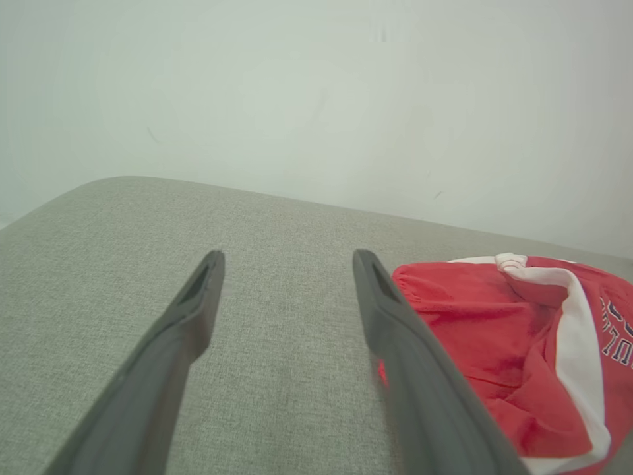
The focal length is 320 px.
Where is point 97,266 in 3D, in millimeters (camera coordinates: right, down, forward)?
(-197, 26, 266)

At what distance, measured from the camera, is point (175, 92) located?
57.5 cm

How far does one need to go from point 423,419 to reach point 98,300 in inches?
10.14

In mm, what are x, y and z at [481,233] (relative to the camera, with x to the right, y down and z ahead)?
(246, -5, 495)

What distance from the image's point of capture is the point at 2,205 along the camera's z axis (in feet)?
2.162

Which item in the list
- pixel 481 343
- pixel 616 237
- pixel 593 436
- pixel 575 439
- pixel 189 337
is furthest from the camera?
pixel 616 237

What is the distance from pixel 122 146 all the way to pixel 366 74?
49.1 cm

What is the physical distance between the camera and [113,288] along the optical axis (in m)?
0.245

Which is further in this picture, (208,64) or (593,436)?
(208,64)

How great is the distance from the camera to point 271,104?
590 millimetres

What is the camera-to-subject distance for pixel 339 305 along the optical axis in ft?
0.904

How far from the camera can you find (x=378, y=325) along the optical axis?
85 millimetres

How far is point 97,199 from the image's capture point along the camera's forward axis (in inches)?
15.09

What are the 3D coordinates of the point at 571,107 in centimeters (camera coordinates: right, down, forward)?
(46.0, -23.5, 60.5)

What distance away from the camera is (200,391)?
18.9cm

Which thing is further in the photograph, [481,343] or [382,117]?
[382,117]

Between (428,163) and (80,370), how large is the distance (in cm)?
63.4

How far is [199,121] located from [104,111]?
19.1 cm

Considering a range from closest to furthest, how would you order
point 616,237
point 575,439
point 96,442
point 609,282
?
point 96,442 < point 575,439 < point 609,282 < point 616,237

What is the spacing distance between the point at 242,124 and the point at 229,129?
2.8 centimetres

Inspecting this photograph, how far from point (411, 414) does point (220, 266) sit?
6.5 centimetres

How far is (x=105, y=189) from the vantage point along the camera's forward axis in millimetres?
413
